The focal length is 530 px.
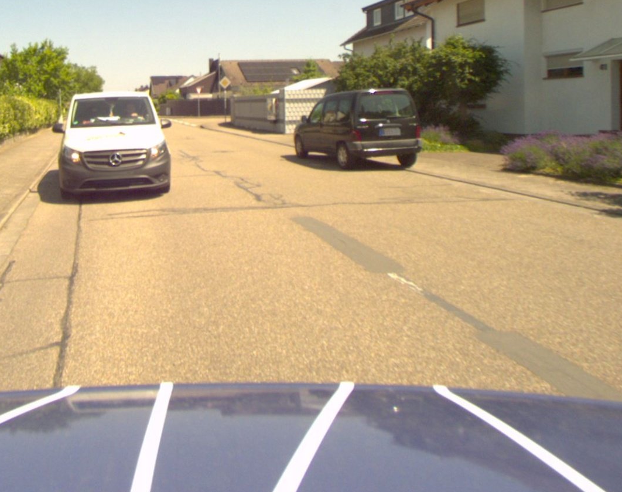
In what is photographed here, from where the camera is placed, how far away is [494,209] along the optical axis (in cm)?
932

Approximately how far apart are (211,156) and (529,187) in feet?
28.7

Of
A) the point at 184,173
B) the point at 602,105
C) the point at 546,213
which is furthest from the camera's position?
the point at 602,105

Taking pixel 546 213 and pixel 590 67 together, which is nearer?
pixel 546 213

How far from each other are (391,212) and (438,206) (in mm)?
994

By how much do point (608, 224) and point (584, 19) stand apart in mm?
11366

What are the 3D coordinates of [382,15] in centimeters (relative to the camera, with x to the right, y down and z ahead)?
(477, -1552, 3640)

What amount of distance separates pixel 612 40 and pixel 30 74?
3405 centimetres

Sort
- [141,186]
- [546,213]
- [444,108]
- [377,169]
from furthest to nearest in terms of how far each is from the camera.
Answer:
[444,108], [377,169], [546,213], [141,186]

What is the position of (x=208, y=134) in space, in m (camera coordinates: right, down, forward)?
(-5.57, -5.82, 28.19)

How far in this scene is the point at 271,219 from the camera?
803cm

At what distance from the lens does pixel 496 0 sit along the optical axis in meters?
18.9

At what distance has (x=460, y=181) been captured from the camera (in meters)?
12.0

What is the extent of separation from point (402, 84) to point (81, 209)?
13158 millimetres

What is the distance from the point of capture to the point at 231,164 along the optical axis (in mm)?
14589

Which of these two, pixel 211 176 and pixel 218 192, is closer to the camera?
pixel 218 192

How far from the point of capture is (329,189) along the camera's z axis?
10780 mm

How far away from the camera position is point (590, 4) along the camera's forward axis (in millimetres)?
16780

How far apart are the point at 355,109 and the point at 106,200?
5.99 meters

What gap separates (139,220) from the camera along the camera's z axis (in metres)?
7.63

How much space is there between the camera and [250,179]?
1184 cm

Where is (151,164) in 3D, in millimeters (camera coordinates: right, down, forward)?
(-2470, -1194, 7975)
